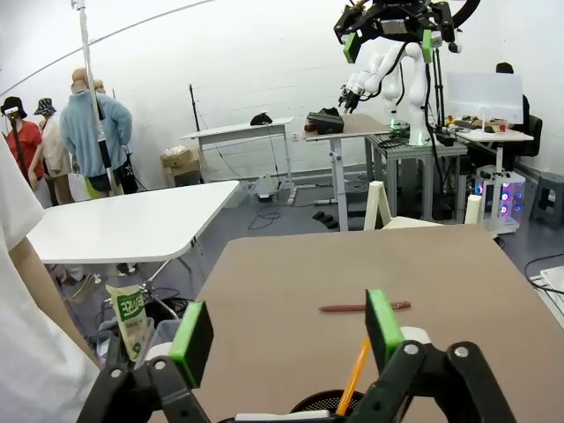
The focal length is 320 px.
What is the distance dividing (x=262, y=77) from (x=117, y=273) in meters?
2.759

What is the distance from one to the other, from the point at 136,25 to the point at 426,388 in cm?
475.1

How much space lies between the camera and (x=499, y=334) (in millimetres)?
362

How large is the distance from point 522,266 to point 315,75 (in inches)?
119.35

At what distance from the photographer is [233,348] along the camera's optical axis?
1.413 ft

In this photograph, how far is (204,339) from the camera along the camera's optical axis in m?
0.147

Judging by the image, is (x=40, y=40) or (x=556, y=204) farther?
(x=40, y=40)

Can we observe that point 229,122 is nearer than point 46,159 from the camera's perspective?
No

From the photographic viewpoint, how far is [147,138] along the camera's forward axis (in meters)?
4.087

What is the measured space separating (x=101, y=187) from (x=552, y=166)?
4.484 m

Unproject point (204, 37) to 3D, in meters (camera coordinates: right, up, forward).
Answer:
(-1.006, 2.291, 3.486)

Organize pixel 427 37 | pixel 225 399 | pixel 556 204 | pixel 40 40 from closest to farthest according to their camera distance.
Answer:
pixel 427 37
pixel 225 399
pixel 556 204
pixel 40 40

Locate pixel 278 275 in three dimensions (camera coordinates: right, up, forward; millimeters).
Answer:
(-10, -104, 592)

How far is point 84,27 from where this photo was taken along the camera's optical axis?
1.268 m

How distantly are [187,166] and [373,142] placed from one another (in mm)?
2052

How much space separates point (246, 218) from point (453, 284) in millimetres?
2805

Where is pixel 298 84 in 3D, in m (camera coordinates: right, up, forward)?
(0.173, 1.648, 3.650)

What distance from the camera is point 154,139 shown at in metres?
4.083

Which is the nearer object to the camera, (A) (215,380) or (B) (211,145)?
(A) (215,380)

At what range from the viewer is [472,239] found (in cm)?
60.4

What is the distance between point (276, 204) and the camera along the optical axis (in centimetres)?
343.9

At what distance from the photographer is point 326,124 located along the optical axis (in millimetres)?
2071

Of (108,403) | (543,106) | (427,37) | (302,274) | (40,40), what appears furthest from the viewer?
(40,40)
